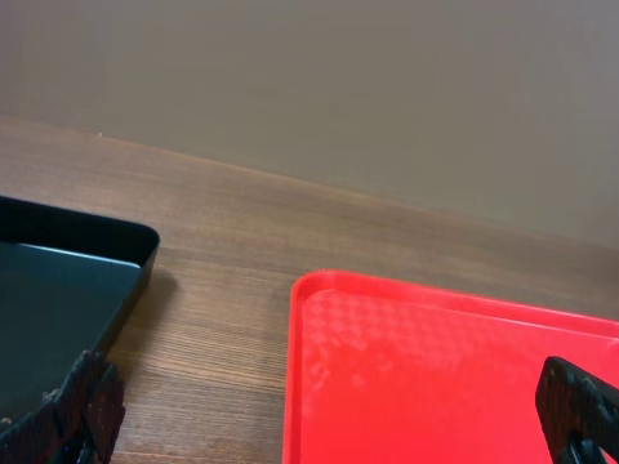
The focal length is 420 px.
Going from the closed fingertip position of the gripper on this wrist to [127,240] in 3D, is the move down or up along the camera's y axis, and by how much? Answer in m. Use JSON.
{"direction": "up", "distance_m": 0.027}

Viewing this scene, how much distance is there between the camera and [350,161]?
604 millimetres

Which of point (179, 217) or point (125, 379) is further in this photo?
point (179, 217)

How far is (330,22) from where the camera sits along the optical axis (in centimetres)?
51.1

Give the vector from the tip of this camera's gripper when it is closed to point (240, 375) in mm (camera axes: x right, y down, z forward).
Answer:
(-52, 68, 205)

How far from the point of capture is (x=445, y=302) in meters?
0.416

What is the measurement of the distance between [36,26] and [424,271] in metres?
0.556

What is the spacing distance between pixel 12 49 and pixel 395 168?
0.522 metres

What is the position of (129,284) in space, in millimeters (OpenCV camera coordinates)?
(-146, 43, 347)

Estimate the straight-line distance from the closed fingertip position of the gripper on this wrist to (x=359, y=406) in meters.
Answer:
0.223

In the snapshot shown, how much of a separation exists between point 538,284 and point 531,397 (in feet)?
0.684

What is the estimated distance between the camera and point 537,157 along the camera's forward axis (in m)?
0.592

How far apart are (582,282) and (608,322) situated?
4.44 inches

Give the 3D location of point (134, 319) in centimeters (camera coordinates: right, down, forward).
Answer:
(-13.3, 6.6, 32.4)

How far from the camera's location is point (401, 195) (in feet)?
2.057

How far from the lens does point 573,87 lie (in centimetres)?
54.1

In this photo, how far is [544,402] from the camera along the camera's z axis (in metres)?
0.090

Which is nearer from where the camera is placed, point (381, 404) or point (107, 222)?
point (381, 404)

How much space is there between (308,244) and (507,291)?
23.9 cm

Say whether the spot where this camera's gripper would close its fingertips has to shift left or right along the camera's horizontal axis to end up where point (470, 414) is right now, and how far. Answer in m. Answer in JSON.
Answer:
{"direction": "right", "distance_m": 0.119}

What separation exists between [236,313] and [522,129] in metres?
0.472

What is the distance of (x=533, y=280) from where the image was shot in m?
0.514

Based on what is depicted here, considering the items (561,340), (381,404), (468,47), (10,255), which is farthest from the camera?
(468,47)

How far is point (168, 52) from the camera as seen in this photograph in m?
0.536

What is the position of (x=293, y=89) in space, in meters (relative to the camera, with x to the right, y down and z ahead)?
(-0.021, -0.188, 0.554)

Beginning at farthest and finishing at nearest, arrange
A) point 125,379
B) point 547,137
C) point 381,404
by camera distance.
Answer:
point 547,137, point 381,404, point 125,379

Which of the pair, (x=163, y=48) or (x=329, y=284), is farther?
(x=163, y=48)
